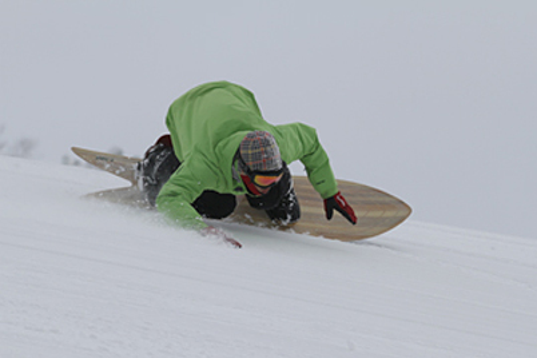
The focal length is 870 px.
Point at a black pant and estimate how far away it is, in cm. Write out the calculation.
Position in the image: (211, 198)
Endpoints: (139, 167), (299, 213)
Size in the image = √((299 - 139)² + (213 - 167)²) = 166 px
Physical size ≈ 84.6 cm
Depth = focal length × physical size / size in the image = 870 × 84.6 / 166 = 443.4 cm
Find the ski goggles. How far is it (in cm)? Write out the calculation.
Position in the image: (262, 175)
Endpoints: (241, 168), (279, 179)
Size in the image = √((279 - 241)² + (179 - 168)²) = 40 px
Physical size ≈ 17.4 cm
Depth = focal length × physical size / size in the image = 870 × 17.4 / 40 = 378.4 cm
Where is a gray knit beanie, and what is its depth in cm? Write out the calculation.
Position in the image: (261, 151)
Endpoints: (245, 136), (279, 168)
Size in the image = √((279 - 245)² + (168 - 136)²) = 47 px
Physical size ≈ 20.1 cm
Depth = focal length × physical size / size in the image = 870 × 20.1 / 47 = 372.1 cm
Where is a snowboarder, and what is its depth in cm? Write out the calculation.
Position in the image: (233, 162)
Endpoints: (147, 151), (334, 178)
Size in the image = √((334 - 147)² + (178 - 151)²) = 189 px
Physical size ≈ 86.1 cm
Depth = focal length × physical size / size in the image = 870 × 86.1 / 189 = 396.3 cm
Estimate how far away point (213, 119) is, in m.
3.958
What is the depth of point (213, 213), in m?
4.271
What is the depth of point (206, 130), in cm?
394.3
